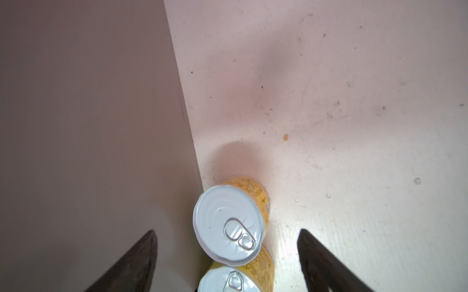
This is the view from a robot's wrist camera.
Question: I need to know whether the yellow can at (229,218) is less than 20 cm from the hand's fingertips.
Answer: yes

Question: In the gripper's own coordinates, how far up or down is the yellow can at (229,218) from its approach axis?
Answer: down: 4.8 cm

